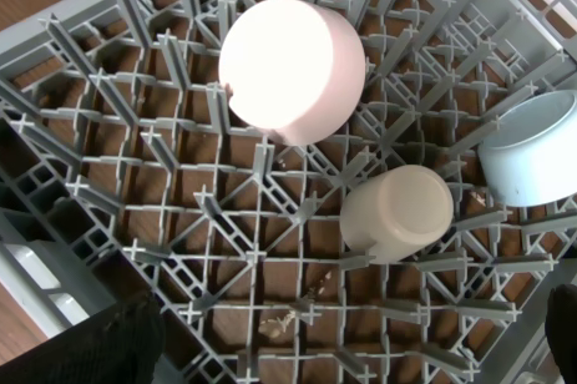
The forward distance from the fingertips along the approach axis to the bowl at <557, 144> is 0.207 m.
Measured at the fingertips, my distance to the cup at <396, 212> is 0.182 m.
For the fingers to line up with the bowl at <557, 144>, the hand should shift 0.156 m to the right.
